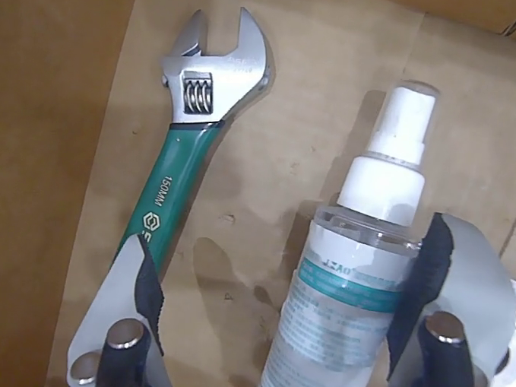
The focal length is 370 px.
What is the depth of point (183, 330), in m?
0.166
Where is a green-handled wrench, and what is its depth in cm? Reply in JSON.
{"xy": [178, 154], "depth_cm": 14.0}
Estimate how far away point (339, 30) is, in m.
0.136
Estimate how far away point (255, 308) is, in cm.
15.9
